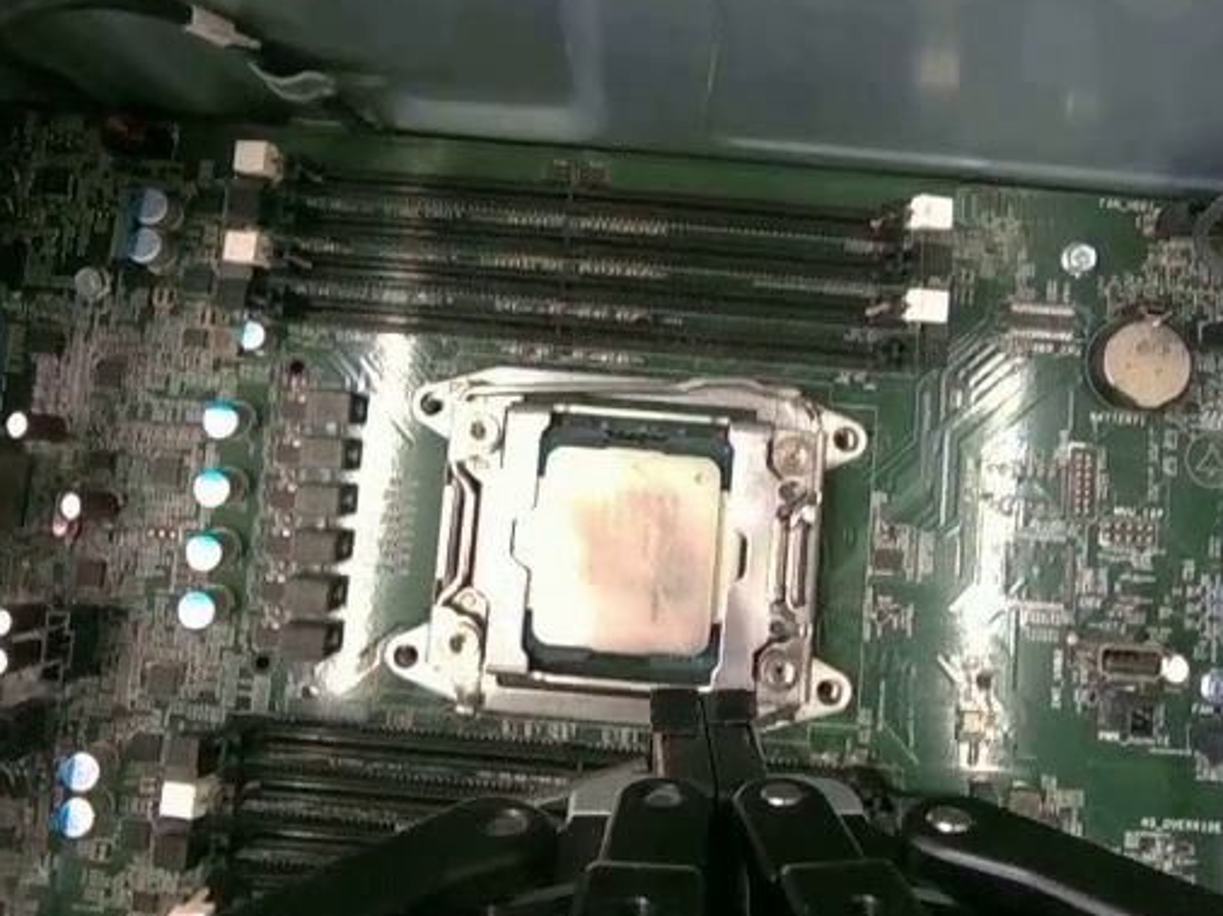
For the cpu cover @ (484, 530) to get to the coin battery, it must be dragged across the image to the right.
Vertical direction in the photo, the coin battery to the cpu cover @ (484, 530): down.
